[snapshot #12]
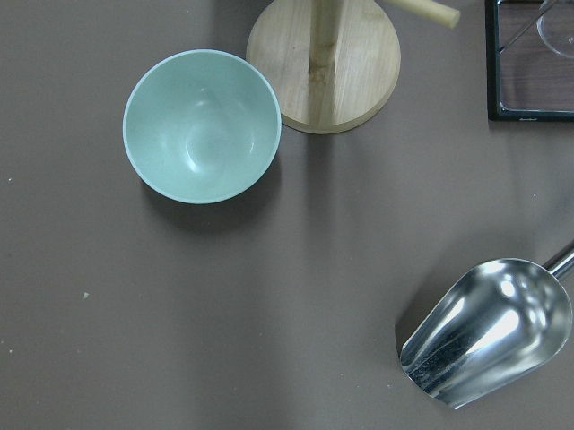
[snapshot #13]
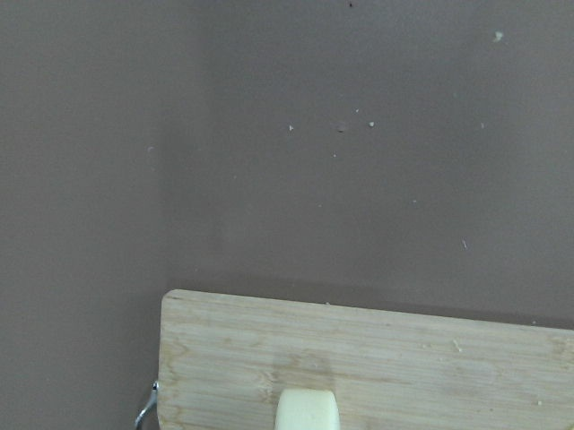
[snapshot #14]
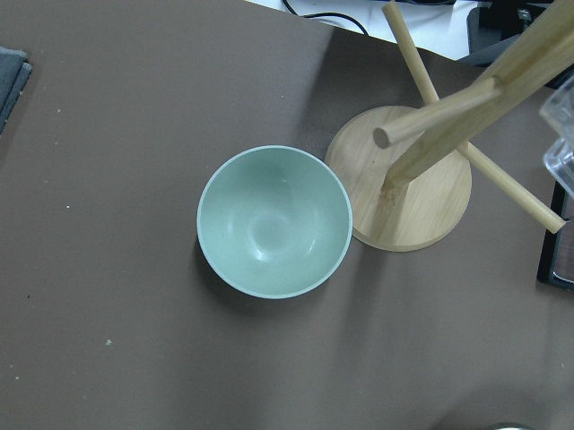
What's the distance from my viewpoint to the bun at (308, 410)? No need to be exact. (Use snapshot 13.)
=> 24 centimetres
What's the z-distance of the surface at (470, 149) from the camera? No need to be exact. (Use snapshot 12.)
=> 40 centimetres
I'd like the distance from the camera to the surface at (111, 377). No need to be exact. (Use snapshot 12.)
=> 39 centimetres
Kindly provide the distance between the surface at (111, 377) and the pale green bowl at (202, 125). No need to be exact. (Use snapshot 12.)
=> 25 centimetres
